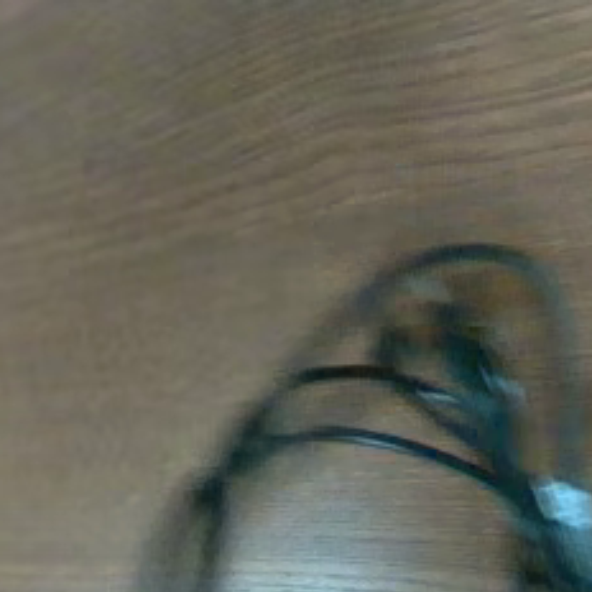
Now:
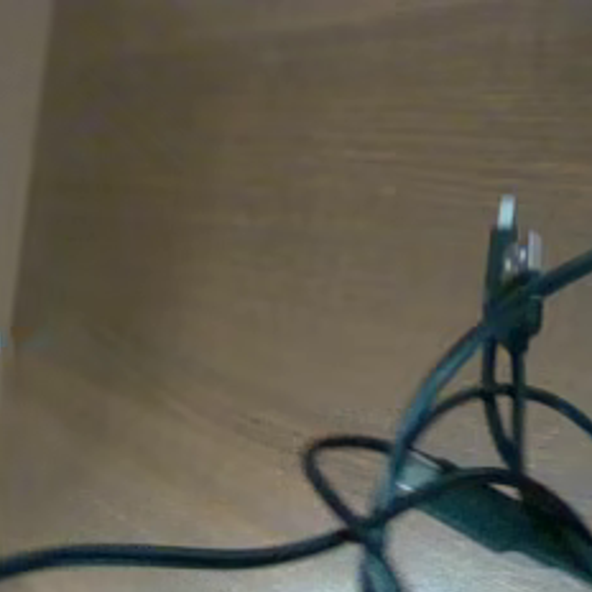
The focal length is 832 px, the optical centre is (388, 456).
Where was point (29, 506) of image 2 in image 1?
out of view
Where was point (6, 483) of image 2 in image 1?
out of view
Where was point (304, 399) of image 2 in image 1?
out of view
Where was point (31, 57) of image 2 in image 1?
out of view
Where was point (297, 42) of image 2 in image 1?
out of view
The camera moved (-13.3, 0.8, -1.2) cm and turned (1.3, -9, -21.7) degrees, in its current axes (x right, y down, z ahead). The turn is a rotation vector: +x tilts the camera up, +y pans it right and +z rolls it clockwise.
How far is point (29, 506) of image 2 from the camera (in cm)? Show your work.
Same point in image 1: out of view, so can't triangulate
Estimated depth ≈ 80.5 cm
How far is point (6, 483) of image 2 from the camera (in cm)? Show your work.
Same point in image 1: out of view, so can't triangulate
Estimated depth ≈ 84.6 cm
